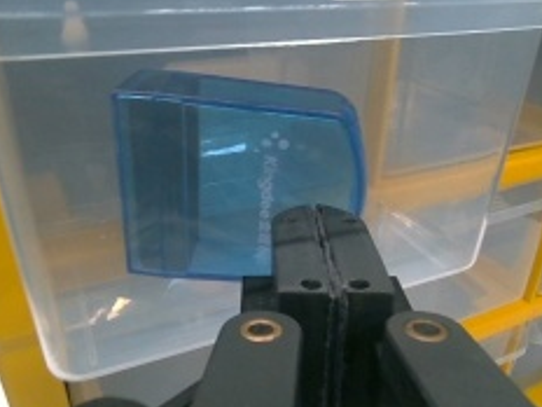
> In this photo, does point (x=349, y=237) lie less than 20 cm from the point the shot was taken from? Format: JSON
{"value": true}
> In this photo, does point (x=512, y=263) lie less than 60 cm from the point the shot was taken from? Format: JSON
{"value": true}
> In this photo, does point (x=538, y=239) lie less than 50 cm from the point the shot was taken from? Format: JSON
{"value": true}
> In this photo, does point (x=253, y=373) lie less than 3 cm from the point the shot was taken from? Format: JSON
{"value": false}
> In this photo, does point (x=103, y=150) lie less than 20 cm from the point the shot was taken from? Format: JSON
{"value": true}
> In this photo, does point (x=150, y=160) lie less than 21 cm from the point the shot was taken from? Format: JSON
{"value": true}
